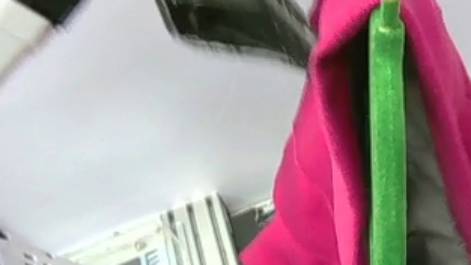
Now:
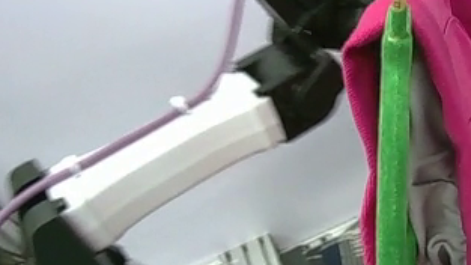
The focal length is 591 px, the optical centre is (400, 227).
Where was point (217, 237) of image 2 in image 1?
[157, 195]
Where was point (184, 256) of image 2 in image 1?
[118, 215]
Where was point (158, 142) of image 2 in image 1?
[37, 85]
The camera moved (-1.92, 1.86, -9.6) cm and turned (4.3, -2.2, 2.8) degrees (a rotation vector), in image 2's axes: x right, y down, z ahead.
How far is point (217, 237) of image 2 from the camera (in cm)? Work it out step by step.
Match in image 1: (157, 195)
Lens distortion: small
With the camera's turn undone = (157, 195) rotated by (-4.3, 2.2, -2.8) degrees = (183, 251)
Shift in x = 183 − 217 = -34 px
Pixels from centre = 183 − 400 = -217 px
Depth = (focal length × move right − pixels from centre × move ahead) ÷ shift = (591 × (-1.92) − (-217) × (-9.6)) ÷ (-34) = (-1134.72 − 2083.2) ÷ (-34) = -3217.92 ÷ (-34) = 94.6 cm
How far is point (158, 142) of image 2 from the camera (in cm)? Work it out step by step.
Match in image 1: (37, 85)
Lens distortion: too large to triangulate
Depth ≈ 46.6 cm
